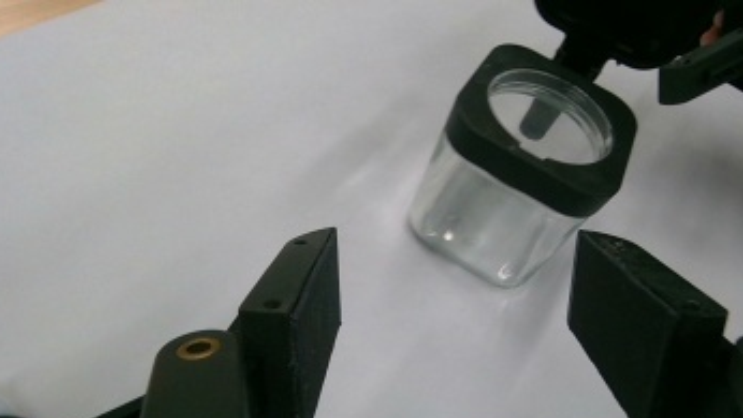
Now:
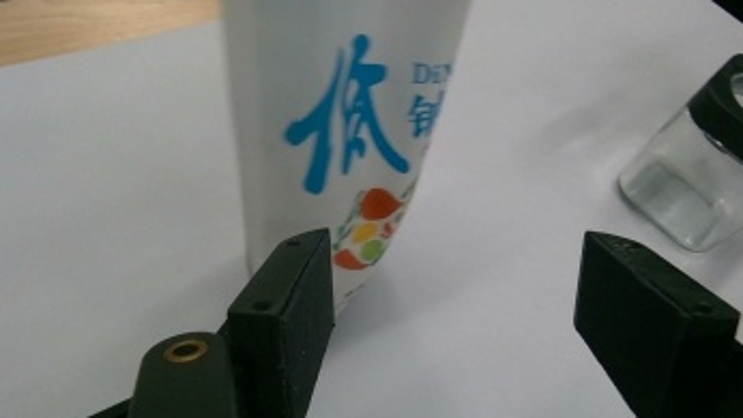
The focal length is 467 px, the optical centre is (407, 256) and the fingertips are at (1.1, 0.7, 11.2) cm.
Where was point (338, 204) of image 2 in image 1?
out of view
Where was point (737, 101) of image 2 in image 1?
[499, 116]
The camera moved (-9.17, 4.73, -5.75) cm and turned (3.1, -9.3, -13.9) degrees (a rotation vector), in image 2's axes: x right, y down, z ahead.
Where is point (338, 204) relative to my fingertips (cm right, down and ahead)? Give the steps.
Same point in image 1: out of view, so can't triangulate
Depth by eye ≈ 14.7 cm
Right of the camera = (x − centre x) × depth ÷ focal length = (338 − 407) × 14.7 ÷ 467 = -2.2 cm
Down from the camera = (y − centre y) × depth ÷ focal length = (204 − 256) × 14.7 ÷ 467 = -1.6 cm
From the fingertips = (right, down, depth) − fingertips = (-2.2, -1.6, 14.7) − (1.1, 0.7, 11.2) = (-3.3, -2.3, 3.5) cm
Between the fingers? no
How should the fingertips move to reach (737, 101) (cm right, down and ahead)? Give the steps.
Same point in image 1: (499, 116)
Lens distortion: small
Without the rotation = (499, 116) rotated by (-3.1, 9.3, 13.9) degrees = (608, 173)
Disparity in x = 608 − 737 = -129 px
Pixels from centre = 608 − 407 = 201 px
Depth = (focal length × move right − pixels from centre × move ahead) ÷ disparity = (467 × (-9.17) − 201 × (-5.75)) ÷ (-129) = (-4282.39 − (-1155.75)) ÷ (-129) = -3126.64 ÷ (-129) = 24.2 cm
Right of the camera ≈ 17.3 cm
Down from the camera ≈ -8.1 cm
From the fingertips = (right, down, depth) − fingertips = (17.3, -8.1, 24.2) − (1.1, 0.7, 11.2) = (16.2, -8.8, 13.0) cm
Between the fingers? no
